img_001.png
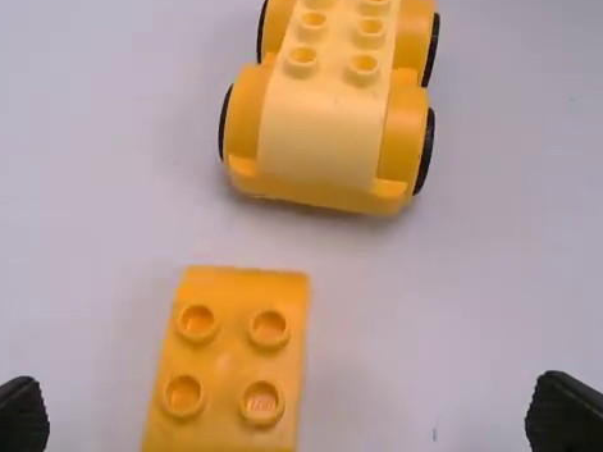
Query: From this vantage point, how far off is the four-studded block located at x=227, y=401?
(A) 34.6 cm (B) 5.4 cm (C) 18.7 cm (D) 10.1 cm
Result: (D)
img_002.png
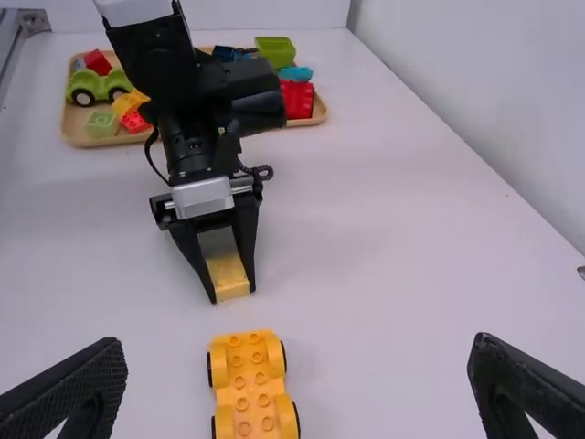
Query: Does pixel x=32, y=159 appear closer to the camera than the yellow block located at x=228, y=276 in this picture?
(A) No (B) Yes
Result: (A)
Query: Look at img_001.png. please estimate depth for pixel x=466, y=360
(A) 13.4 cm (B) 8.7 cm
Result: (A)
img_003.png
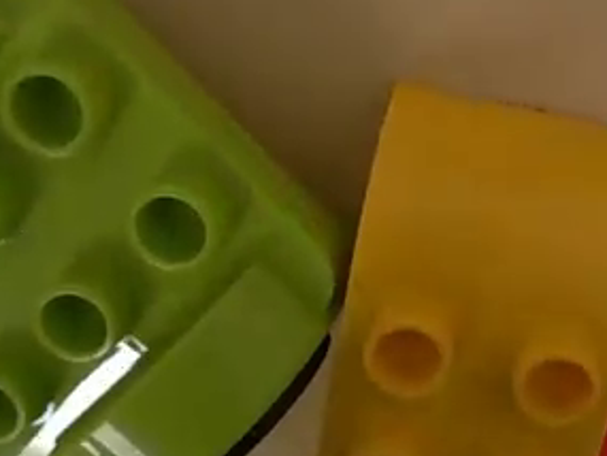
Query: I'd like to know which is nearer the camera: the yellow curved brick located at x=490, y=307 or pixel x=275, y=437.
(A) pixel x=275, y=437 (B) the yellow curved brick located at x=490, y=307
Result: (B)
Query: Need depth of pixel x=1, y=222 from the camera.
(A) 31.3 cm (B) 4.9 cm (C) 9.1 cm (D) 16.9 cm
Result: (C)
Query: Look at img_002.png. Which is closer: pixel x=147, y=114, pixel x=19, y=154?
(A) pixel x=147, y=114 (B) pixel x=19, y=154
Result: (A)
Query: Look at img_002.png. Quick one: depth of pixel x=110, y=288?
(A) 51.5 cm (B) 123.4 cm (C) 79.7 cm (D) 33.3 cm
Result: (D)
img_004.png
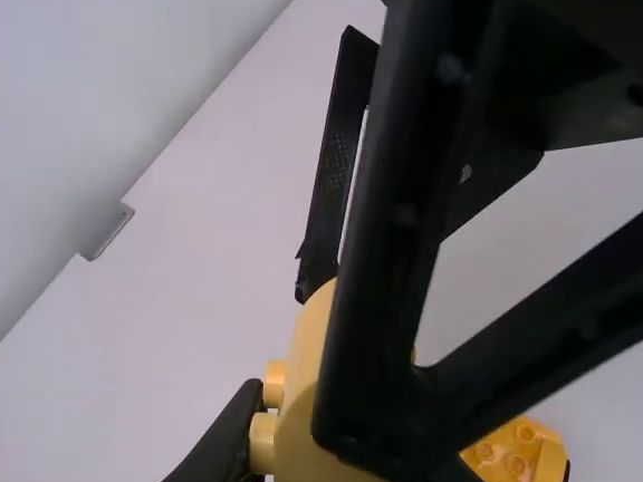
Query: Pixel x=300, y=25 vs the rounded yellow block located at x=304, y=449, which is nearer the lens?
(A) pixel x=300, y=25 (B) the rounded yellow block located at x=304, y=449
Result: (B)
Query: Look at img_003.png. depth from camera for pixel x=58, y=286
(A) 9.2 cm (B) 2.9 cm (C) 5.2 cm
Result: (A)
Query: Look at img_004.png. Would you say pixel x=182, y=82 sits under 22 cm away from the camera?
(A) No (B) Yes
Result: (A)
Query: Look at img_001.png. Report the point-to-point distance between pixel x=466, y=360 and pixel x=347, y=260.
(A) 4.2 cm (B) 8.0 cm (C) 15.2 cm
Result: (A)
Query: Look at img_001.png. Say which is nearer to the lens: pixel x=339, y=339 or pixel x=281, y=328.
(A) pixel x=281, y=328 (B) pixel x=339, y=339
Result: (A)
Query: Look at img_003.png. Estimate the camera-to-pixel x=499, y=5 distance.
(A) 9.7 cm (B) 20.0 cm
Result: (A)
